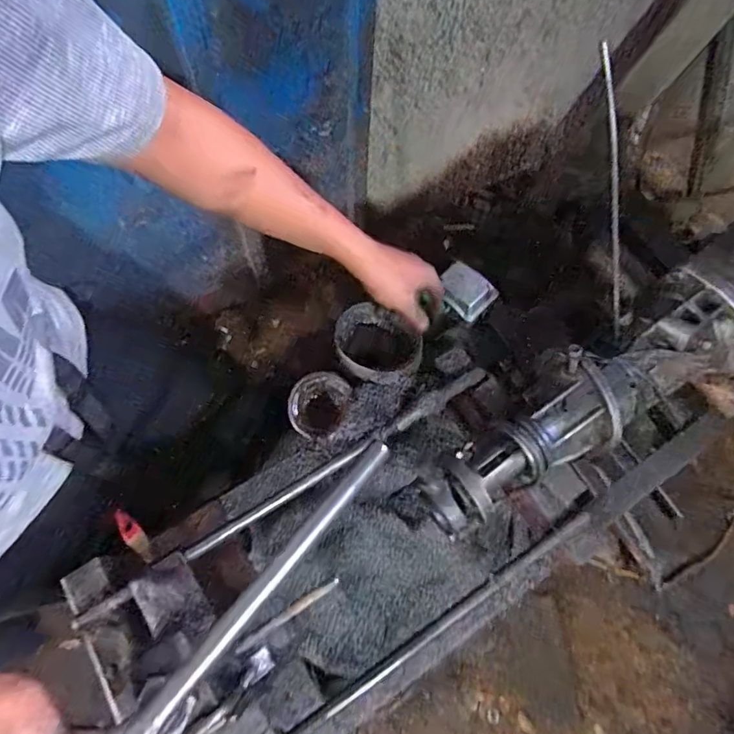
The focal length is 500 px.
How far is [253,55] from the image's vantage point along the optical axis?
2.871 feet

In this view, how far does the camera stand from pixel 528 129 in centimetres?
138.9

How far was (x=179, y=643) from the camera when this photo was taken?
0.423 m

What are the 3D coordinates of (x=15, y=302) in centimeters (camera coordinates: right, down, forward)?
(-24.4, -4.6, 35.3)

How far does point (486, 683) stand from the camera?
1135 millimetres

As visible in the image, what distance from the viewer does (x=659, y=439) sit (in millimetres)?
757

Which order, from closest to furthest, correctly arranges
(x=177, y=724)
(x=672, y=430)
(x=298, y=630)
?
(x=177, y=724) < (x=672, y=430) < (x=298, y=630)

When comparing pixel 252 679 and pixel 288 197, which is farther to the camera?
pixel 252 679

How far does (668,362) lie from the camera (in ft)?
1.862

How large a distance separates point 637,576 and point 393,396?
825mm

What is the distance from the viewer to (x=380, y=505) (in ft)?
3.331

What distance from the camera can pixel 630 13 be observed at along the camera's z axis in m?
1.036

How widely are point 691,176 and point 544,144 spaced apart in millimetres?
508

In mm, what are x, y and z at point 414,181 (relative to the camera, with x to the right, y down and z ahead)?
(132, -502, 1330)

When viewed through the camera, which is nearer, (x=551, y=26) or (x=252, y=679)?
(x=252, y=679)

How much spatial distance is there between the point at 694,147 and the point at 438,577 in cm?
144.6

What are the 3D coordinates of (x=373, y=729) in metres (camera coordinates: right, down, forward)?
(0.017, 0.772, 1.108)

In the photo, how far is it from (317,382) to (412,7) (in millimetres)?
723

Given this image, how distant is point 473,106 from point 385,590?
1.198 m

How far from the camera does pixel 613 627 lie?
1255 millimetres

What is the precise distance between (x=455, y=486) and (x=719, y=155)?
58.47 inches

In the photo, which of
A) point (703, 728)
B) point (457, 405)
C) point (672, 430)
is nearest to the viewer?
point (457, 405)

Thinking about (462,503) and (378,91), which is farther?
(378,91)
